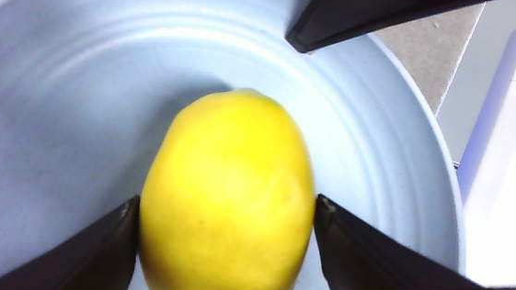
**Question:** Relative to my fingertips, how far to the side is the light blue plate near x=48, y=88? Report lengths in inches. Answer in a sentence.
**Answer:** Seen from the wrist camera, the light blue plate near x=48, y=88 is offset from the fingertips by 3.0 in to the left.

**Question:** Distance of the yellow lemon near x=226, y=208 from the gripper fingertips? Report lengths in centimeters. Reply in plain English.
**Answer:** Straight-line range from the fingertips to the yellow lemon near x=226, y=208: 3.3 cm.

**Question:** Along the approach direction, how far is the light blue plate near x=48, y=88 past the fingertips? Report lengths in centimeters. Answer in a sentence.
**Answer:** The fingertips would draw level with the light blue plate near x=48, y=88 after a forward move of 5.8 cm.

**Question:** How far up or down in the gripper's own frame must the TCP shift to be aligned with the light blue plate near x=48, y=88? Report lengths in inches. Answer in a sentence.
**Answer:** In the end effector's frame, the vertical correction needed to align with the light blue plate near x=48, y=88 is 0.9 in up.

